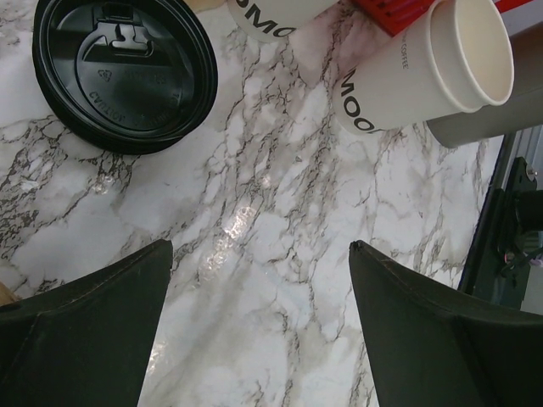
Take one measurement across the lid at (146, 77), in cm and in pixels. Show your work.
True span: about 9.5 cm
Opposite edges: (36, 77), (217, 77)
Apparent span = 217 - 36 = 181 px
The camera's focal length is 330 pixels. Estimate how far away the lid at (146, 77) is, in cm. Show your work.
Depth = focal length * true span / apparent span = 330 * 9.5 / 181 = 17.3 cm
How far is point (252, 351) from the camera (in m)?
0.248
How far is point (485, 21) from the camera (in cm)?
25.6
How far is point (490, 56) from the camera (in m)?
0.259
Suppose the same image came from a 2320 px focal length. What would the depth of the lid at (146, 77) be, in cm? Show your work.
Depth = focal length * true span / apparent span = 2320 * 9.5 / 181 = 121.8 cm
